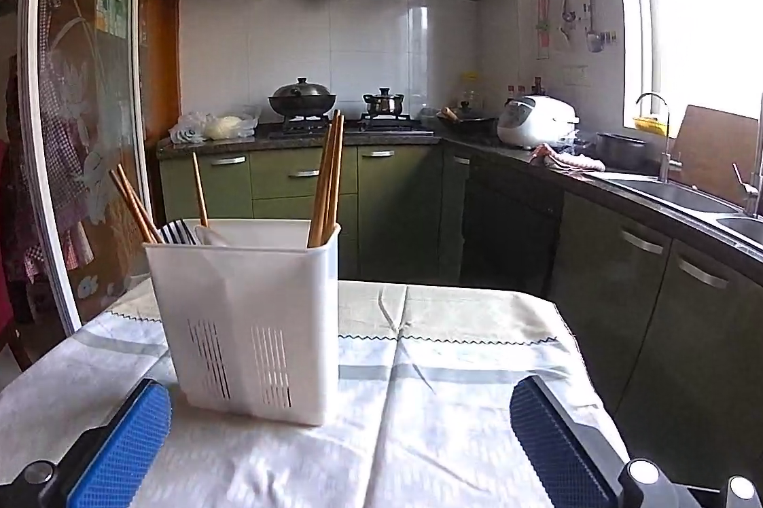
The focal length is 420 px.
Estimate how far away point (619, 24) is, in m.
1.149
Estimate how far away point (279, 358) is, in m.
0.302
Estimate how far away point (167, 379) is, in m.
0.385
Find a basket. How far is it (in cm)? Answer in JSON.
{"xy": [250, 313], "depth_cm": 28.9}
